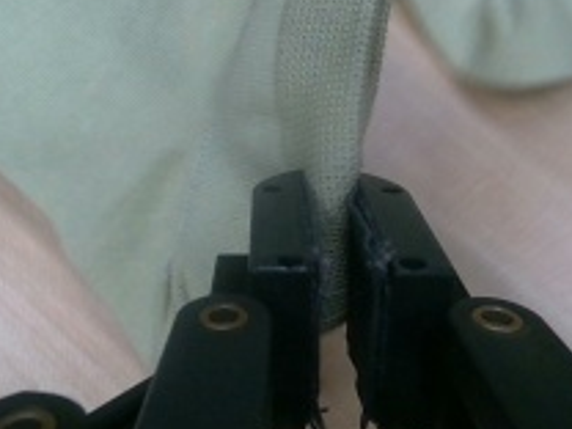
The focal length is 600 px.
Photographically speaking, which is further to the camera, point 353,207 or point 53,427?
point 353,207

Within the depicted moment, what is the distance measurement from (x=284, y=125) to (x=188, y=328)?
51 mm

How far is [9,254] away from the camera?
0.486 feet

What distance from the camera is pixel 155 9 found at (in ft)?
0.536

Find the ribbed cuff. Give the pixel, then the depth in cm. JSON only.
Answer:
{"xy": [331, 34], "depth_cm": 9.9}

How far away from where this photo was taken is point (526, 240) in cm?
15.0

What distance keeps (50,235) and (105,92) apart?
0.040 meters

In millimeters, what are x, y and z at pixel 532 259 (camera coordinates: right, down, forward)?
(60, 11, 148)

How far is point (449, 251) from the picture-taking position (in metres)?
0.149

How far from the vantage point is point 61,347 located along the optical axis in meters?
0.143

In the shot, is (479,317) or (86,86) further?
(86,86)

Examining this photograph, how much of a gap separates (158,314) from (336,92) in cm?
7.1

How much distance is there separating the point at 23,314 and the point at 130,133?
5.2cm

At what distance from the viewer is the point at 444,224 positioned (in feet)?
0.493

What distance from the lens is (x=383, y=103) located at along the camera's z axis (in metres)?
0.158

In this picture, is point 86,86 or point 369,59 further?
point 86,86

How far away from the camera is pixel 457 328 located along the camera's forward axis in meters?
0.071

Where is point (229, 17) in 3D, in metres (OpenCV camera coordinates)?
(-0.016, -0.054, 0.163)
